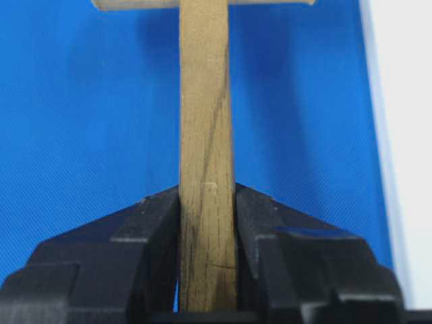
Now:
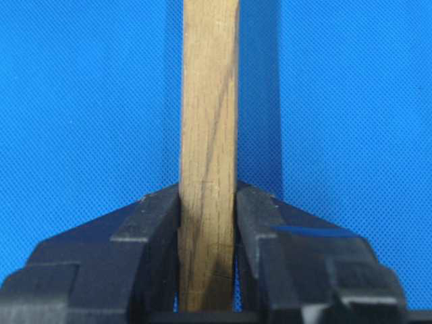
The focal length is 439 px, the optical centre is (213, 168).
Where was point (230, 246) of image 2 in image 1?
moved
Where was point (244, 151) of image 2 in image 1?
hidden
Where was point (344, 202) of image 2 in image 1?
hidden
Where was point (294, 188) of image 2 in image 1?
hidden
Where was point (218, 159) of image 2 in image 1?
moved
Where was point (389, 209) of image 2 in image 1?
hidden
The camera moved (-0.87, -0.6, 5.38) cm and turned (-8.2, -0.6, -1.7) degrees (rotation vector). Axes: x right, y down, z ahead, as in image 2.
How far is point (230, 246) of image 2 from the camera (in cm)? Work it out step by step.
Same point in image 1: it moved, so can't triangulate
Depth by eye ≈ 12.6 cm
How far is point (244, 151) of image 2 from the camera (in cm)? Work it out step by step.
Same point in image 1: hidden, so can't triangulate
Depth by eye ≈ 15.7 cm
